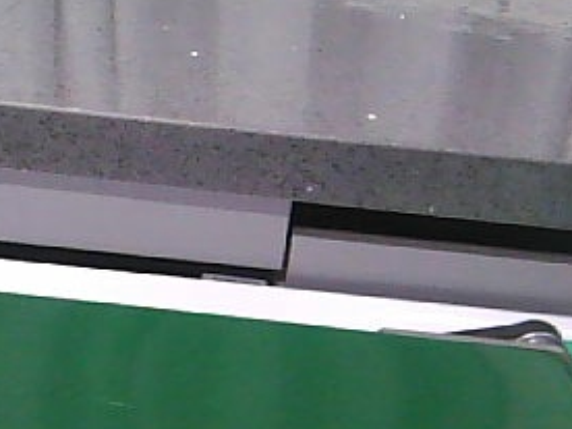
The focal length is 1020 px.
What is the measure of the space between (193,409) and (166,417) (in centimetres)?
1.1

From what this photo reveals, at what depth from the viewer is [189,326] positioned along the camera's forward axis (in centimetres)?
39.8

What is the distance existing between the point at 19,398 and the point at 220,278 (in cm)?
27.3

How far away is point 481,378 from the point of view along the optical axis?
1.281 feet

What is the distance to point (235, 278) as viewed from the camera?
60.7cm

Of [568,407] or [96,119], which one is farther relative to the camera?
[96,119]

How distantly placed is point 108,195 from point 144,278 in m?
0.05

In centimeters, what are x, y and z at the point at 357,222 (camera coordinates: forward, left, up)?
(60.2, -4.2, -0.5)

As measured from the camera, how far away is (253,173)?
572 millimetres

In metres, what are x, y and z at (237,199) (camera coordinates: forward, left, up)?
(0.582, 0.028, 0.008)

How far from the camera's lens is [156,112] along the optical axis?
1.885 ft

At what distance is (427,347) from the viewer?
1.336 feet

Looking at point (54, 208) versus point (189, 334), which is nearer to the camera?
point (189, 334)

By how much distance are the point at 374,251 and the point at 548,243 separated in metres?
0.10

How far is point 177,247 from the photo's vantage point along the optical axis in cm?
59.3

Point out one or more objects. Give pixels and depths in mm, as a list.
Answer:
- green belt (75, 421): 330 mm

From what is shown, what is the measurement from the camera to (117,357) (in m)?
0.37
